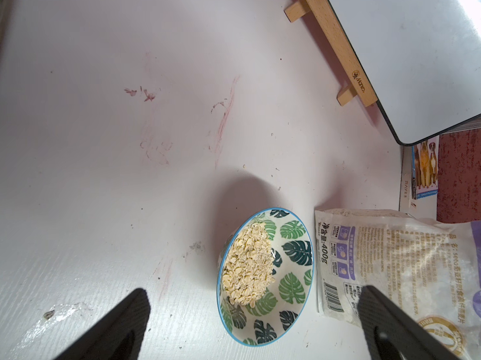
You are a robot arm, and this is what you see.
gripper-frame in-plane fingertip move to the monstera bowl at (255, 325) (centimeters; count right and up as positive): (0.1, -13.8)
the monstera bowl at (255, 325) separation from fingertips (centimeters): 15.4
